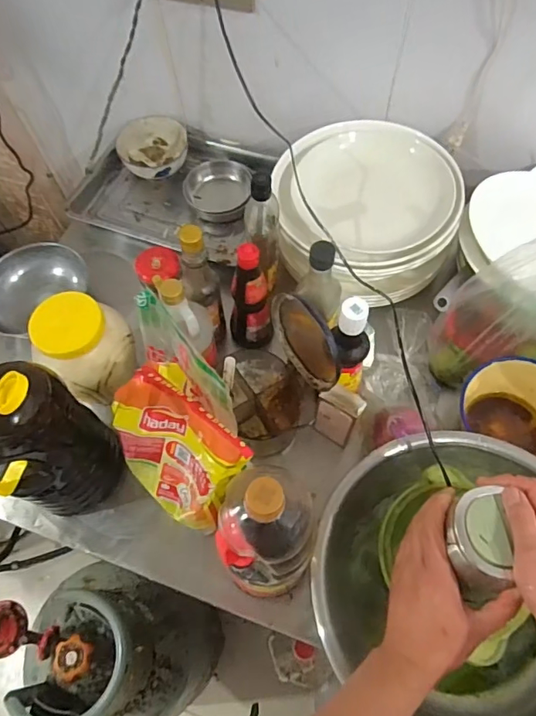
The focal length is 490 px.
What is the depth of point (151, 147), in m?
0.92
